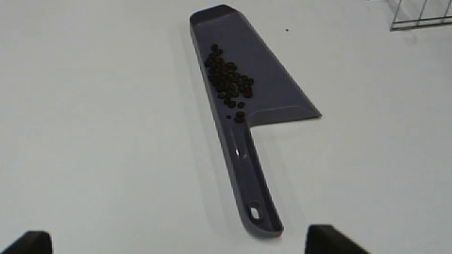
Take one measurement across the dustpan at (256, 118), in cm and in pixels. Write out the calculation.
Actual size ≈ 11.4 cm
Edge pixels: (217, 129), (312, 103)
Size in pixels = √((312 − 217)² + (129 − 103)²) = 98 px
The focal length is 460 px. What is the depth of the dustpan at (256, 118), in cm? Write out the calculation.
Distance = focal length × actual size / size in pixels = 460 × 11.4 / 98 = 53.5 cm
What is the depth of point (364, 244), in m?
0.416
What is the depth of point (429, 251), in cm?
41.2
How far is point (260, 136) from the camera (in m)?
0.497
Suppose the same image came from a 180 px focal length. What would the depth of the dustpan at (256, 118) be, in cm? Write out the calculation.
Distance = focal length × actual size / size in pixels = 180 × 11.4 / 98 = 20.9 cm
